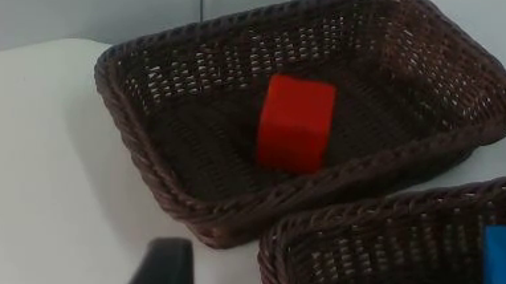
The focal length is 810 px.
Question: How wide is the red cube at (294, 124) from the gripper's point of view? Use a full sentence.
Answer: The physical width of the red cube at (294, 124) comes out to 4.8 centimeters.

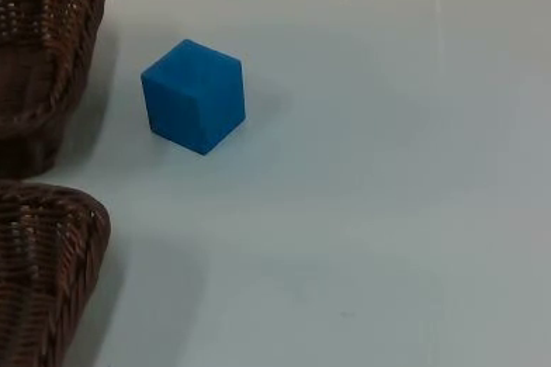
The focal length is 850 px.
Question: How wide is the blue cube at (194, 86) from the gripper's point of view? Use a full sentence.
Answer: The physical width of the blue cube at (194, 86) comes out to 7.7 centimeters.

